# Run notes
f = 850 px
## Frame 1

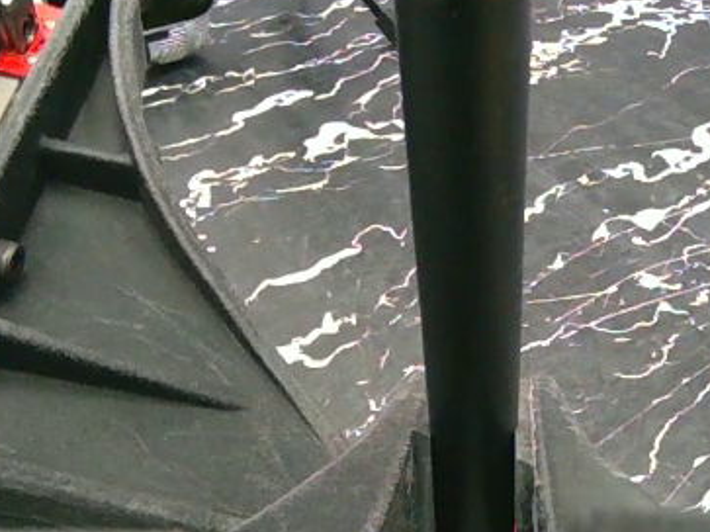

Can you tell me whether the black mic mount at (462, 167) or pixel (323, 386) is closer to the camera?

The black mic mount at (462, 167).

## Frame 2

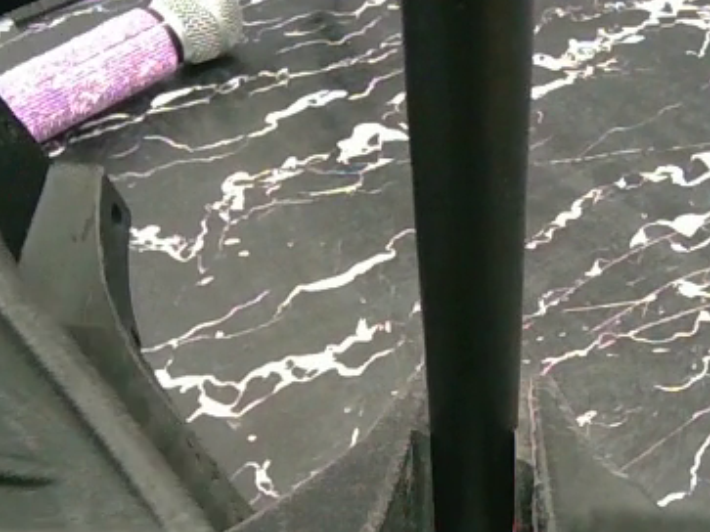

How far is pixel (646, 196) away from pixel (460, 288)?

0.376 metres.

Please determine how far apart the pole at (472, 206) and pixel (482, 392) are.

0.028 metres.

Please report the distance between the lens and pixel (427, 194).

0.085 metres.

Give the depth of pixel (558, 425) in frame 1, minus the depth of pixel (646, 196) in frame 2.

-0.326 metres.

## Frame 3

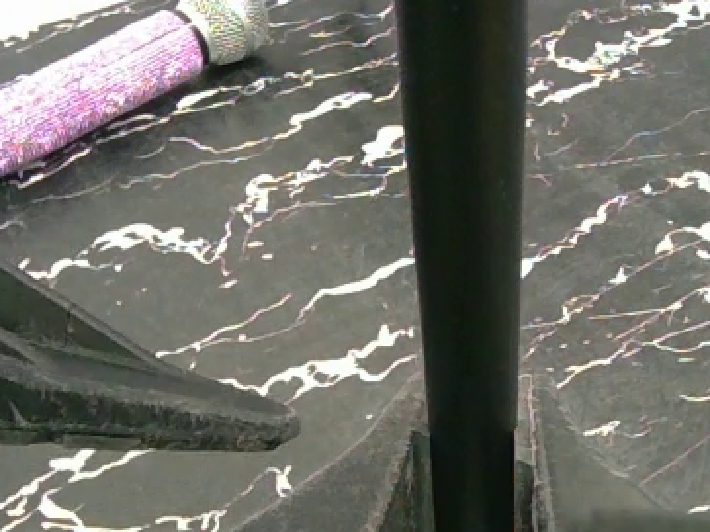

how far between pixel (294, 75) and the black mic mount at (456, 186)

0.488 metres.

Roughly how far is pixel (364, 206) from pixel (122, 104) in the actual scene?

0.162 metres.

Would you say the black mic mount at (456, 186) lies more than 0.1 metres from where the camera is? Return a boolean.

False

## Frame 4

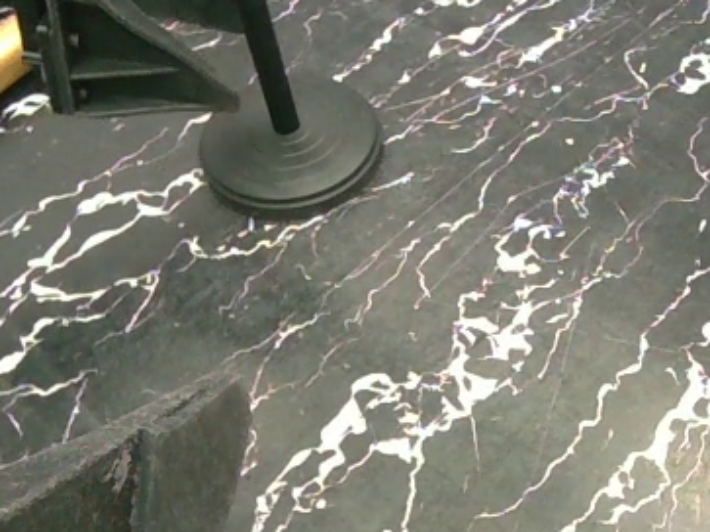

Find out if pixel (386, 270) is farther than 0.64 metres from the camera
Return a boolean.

False

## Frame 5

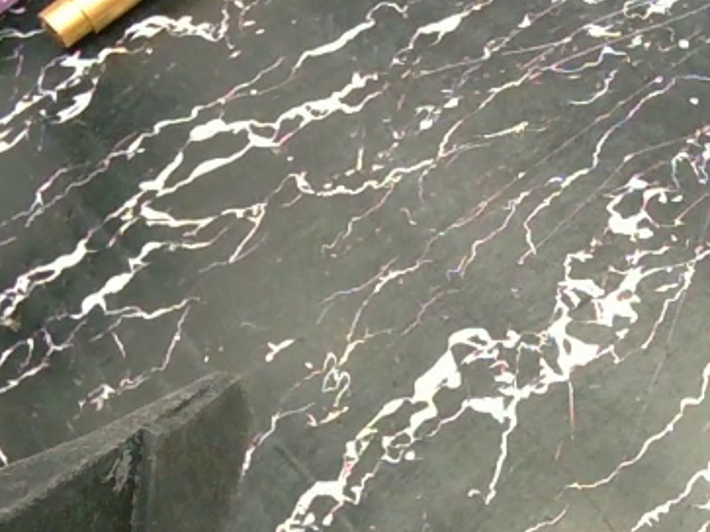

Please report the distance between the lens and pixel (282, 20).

0.581 metres.

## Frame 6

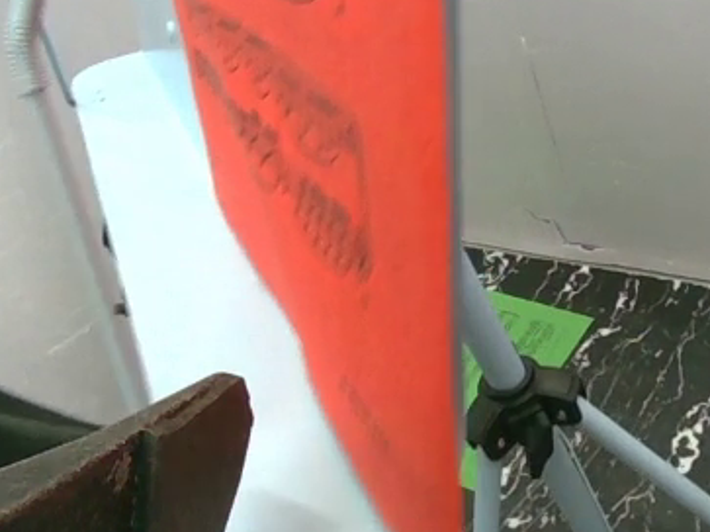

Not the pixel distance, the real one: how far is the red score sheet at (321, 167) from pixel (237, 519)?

0.070 metres.

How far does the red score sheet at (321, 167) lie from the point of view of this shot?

0.152 metres.

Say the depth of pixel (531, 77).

0.770 metres.

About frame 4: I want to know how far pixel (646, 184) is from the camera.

0.503 metres.

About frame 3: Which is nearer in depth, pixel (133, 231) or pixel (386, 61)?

Pixel (133, 231).

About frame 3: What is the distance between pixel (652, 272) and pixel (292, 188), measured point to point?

0.196 metres.

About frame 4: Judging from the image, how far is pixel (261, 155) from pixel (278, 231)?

0.050 metres.

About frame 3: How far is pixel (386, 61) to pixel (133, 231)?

0.198 metres.

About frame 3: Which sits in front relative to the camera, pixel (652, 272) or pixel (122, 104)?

Pixel (652, 272).

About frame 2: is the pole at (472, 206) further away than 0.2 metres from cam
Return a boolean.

False

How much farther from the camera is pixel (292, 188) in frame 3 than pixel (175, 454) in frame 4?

0.346 metres.

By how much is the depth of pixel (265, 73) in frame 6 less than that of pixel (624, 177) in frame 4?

0.331 metres.

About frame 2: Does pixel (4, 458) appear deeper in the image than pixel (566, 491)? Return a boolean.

True

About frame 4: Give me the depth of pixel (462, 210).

0.511 metres.

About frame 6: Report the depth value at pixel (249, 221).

0.236 metres.

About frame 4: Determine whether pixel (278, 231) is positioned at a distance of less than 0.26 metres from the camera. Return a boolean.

False

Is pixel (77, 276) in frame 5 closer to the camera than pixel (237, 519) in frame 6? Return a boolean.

False

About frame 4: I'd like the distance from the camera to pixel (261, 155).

0.535 metres.

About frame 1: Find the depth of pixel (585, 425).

0.341 metres.

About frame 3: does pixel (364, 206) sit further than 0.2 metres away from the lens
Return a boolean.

True

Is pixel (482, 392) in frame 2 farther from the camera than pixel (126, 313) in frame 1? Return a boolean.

False

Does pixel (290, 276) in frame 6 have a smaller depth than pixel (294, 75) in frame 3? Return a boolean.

True

